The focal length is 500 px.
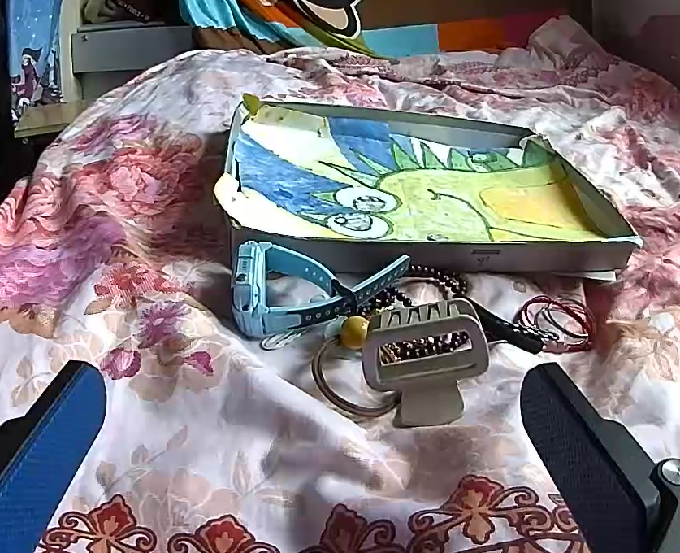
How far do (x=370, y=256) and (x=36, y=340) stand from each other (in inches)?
8.63

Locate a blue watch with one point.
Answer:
(273, 301)

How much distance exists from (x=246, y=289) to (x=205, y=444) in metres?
0.096

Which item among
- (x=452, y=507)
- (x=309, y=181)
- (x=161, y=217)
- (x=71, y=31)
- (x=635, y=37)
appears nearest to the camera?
(x=452, y=507)

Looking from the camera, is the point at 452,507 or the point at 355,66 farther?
the point at 355,66

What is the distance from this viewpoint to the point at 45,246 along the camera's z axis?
34.6 centimetres

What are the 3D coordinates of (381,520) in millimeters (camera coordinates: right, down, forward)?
(15, 86, 161)

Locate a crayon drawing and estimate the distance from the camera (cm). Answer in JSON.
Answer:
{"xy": [403, 195], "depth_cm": 45.6}

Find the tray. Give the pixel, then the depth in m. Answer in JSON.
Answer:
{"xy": [492, 256], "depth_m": 0.364}

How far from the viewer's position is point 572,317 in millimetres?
364

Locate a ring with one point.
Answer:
(334, 386)

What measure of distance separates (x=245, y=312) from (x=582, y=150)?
0.661 meters

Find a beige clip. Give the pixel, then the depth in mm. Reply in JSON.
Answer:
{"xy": [423, 358], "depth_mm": 238}

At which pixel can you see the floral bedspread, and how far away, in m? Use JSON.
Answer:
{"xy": [240, 472], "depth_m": 0.205}

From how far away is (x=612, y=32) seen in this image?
5.379 feet

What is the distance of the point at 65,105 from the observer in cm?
112.0

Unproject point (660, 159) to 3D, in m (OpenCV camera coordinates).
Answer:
(0.529, -0.176, 0.685)

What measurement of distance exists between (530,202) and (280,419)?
36.7 cm

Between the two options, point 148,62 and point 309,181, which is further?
point 148,62

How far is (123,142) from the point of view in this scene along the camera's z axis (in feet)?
1.615

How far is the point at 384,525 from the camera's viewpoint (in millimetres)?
159

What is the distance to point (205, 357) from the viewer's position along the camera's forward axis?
245mm

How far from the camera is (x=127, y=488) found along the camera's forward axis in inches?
7.50
